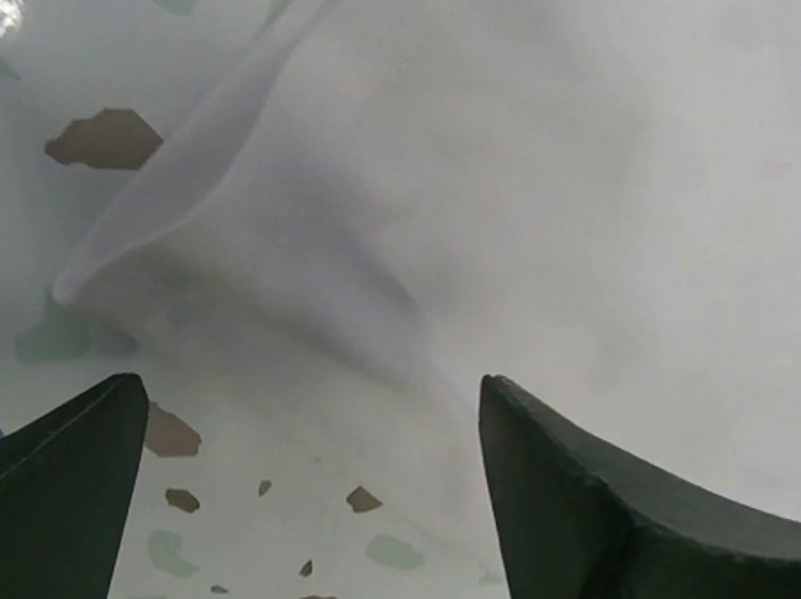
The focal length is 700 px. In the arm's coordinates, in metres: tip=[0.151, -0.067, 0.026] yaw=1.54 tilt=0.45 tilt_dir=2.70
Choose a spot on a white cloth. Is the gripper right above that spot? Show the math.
White cloth: pixel (575, 148)
Where the gripper would land: (294, 344)
Gap right in the picture ≈ 0.066 m
Gap up in the picture ≈ 0.046 m
Picture right, in the arm's axes = (cos(yaw), sin(yaw)) = (cos(1.54), sin(1.54)) = (0.031, 1.000)
Picture up, in the arm's axes = (-sin(yaw), cos(yaw)) = (-1.000, 0.031)
Move = gap right × picture right + gap up × picture up = 0.066 × (0.031, 1.000) + 0.046 × (-1.000, 0.031) = (-0.044, 0.067) m
Target = tip + move = (0.151, -0.067) + (-0.044, 0.067) = (0.107, 0.000) m
Length of the move = √((-0.044)² + 0.067²) = 0.080 m
Lined up (within 0.02 m)? 0.080 ≥ 0.02, so no
